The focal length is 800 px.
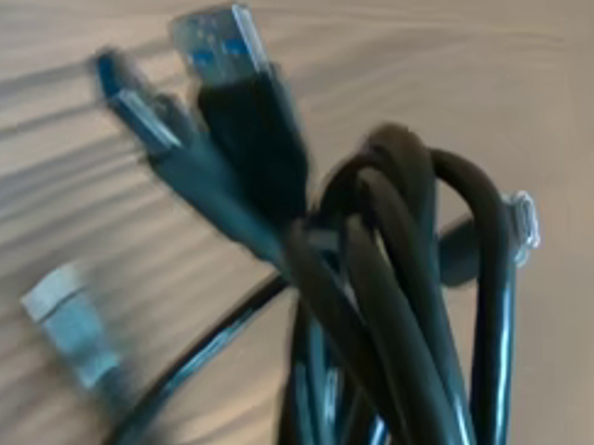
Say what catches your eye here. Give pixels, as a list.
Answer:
- strands (402,311)

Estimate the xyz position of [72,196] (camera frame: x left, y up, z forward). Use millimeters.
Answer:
(50, 6, 200)

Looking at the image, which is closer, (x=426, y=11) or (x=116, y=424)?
(x=116, y=424)

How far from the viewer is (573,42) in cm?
52.6

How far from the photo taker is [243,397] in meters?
0.241

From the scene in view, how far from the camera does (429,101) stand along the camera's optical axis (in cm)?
34.5

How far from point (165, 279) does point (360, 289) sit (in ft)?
0.449

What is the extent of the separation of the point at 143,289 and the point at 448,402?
0.143m

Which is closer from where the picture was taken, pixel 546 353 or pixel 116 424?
pixel 116 424

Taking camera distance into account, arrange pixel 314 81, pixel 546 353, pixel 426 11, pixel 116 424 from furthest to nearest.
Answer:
pixel 546 353
pixel 426 11
pixel 314 81
pixel 116 424

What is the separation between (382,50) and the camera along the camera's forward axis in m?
0.316

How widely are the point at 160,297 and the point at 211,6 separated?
0.084 meters

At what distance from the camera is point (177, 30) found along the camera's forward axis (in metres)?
0.225

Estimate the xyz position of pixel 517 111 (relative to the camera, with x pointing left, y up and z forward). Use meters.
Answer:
(-0.122, 0.062, 0.431)

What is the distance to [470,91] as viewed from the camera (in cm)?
38.2

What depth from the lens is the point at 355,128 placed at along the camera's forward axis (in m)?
0.298

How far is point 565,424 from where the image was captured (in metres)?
0.481

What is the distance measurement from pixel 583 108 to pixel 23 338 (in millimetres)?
452
